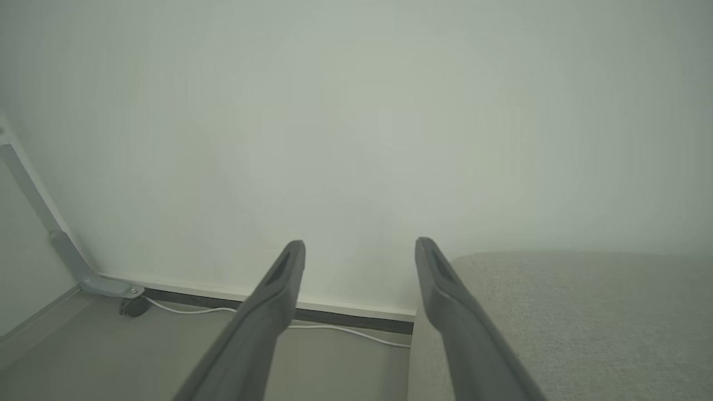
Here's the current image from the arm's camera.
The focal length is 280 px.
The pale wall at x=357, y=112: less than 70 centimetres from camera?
yes

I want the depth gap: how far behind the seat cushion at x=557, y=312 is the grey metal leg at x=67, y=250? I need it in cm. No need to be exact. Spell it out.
forty-eight centimetres

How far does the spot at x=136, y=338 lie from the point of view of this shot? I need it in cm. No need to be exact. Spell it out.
sixty-nine centimetres

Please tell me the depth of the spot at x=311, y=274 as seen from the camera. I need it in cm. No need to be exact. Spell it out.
sixty-five centimetres

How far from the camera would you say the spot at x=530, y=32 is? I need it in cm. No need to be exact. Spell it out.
thirty-five centimetres

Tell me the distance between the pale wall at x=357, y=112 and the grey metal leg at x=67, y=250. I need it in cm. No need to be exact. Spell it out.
eighty-eight centimetres

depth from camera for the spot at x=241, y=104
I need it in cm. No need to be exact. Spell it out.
forty-eight centimetres

